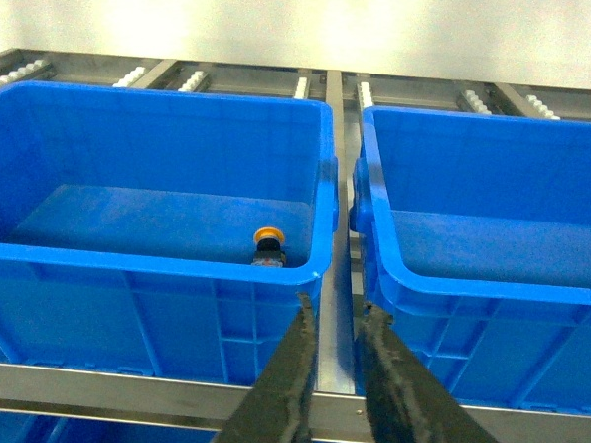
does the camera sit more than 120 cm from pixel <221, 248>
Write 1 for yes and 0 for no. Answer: 0
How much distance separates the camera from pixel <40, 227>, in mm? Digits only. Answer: 551
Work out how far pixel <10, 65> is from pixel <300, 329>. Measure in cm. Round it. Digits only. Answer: 138
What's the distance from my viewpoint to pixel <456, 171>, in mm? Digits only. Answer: 553
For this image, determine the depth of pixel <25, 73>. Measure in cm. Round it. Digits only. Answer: 108
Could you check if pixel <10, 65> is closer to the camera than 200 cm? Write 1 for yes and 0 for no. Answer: 1
